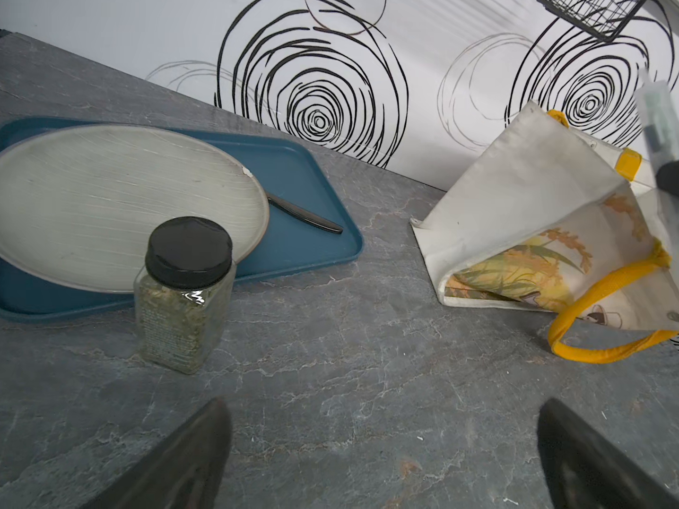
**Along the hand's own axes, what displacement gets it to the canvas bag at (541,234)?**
Right by 16.3 cm, then down by 6.6 cm, then forward by 23.0 cm

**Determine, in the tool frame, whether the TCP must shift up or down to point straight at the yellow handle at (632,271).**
Down

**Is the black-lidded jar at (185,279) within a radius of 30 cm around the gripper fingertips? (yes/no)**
Yes

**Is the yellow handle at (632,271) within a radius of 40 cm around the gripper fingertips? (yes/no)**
Yes

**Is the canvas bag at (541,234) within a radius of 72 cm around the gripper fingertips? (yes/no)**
Yes

